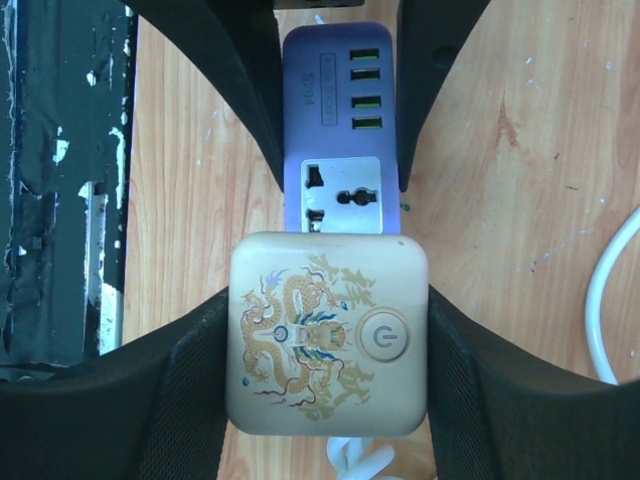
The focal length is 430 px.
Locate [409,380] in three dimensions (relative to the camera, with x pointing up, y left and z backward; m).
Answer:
(-0.038, -0.024, -0.115)

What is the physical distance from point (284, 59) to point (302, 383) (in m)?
0.138

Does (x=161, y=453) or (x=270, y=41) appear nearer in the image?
(x=161, y=453)

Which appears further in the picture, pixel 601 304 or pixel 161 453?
pixel 601 304

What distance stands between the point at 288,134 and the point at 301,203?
0.100 ft

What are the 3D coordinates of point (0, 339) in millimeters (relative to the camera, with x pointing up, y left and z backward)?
(-58, 185, -263)

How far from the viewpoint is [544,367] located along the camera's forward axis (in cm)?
7.4

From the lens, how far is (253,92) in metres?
0.149

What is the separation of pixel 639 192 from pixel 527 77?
0.275ft

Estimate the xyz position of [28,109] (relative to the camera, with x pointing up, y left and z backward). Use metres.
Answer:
(0.073, 0.163, -0.251)

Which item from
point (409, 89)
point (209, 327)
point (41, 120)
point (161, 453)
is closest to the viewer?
point (161, 453)

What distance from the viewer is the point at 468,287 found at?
0.755 ft

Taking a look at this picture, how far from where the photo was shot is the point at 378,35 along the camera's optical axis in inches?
7.24

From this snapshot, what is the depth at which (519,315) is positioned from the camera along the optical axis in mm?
228

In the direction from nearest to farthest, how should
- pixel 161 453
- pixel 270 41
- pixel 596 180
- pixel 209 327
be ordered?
pixel 161 453 < pixel 209 327 < pixel 270 41 < pixel 596 180

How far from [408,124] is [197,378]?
0.368 feet

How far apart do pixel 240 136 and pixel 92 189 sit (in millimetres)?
91

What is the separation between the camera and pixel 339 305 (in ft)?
0.385

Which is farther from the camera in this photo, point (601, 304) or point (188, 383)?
point (601, 304)

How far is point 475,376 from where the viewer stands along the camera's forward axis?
0.077 metres

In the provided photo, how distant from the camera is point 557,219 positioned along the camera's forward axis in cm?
22.1

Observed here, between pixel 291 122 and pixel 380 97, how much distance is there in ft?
0.131

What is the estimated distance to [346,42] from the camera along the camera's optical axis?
185mm
